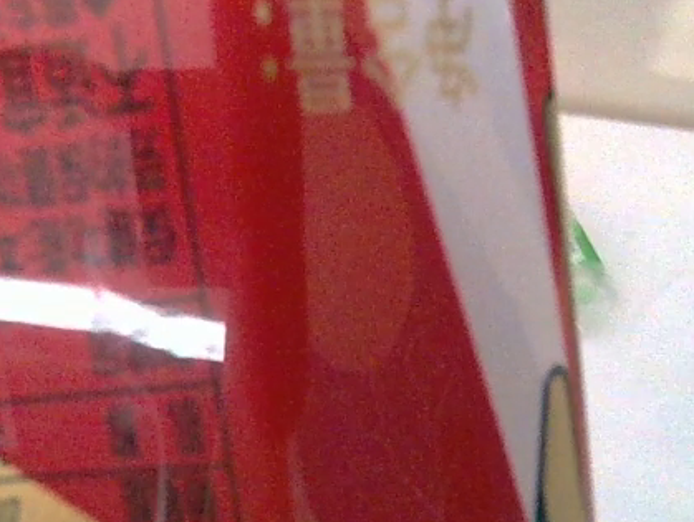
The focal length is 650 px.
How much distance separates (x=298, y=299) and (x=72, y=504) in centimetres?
2.5

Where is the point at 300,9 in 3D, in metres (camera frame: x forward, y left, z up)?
(0.053, 0.004, 0.020)

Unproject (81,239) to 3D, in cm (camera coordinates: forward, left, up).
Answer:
(5.1, 2.1, 0.2)

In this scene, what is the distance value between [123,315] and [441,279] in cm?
2.7

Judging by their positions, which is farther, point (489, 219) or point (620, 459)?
point (620, 459)

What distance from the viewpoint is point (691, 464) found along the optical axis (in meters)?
0.40

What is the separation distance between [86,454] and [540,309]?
1.64 inches

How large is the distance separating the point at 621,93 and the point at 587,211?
10.8 centimetres

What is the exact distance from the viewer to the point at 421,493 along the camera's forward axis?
0.06 m

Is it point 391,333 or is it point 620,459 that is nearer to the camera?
point 391,333

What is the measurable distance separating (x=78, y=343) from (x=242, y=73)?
0.03 metres

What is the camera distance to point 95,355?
0.05m

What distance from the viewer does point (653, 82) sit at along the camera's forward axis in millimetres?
525

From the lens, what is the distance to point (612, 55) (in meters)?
0.52

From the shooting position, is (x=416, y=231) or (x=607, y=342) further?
(x=607, y=342)

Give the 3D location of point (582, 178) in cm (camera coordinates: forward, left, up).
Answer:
(52.7, -18.3, 6.4)

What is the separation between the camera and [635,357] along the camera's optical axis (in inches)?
17.36

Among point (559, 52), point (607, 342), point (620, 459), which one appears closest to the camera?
point (620, 459)

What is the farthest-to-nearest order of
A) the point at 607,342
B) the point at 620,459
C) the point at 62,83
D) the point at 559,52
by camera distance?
the point at 559,52 → the point at 607,342 → the point at 620,459 → the point at 62,83

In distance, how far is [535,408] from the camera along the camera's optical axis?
6.1cm

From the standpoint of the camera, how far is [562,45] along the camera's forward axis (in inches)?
20.67

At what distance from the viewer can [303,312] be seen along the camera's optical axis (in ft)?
0.17
